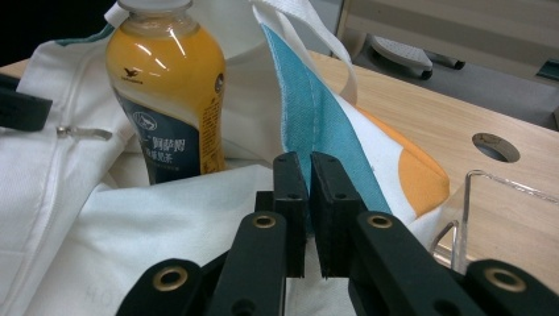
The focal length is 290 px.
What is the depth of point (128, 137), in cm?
23.2
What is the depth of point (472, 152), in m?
0.316
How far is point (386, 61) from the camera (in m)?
1.816
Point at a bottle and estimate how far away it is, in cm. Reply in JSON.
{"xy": [165, 62], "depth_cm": 13.1}
